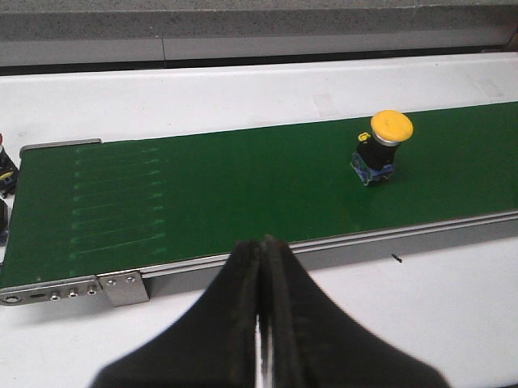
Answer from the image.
Camera distance of the yellow button at (391,125)? -> Roughly 36 cm
Edge to edge, how wide is the yellow button at (391,125)? -> Roughly 4 cm
